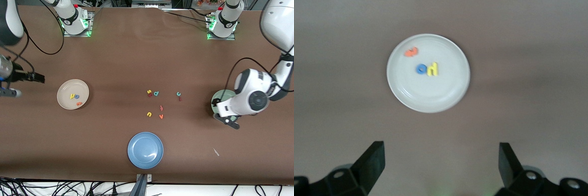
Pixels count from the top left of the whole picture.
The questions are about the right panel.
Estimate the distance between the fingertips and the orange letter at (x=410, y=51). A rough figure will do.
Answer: 34 cm.
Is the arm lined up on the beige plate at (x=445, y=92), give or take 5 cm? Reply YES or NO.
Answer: YES.
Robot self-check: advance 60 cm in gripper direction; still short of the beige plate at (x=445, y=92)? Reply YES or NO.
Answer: NO.
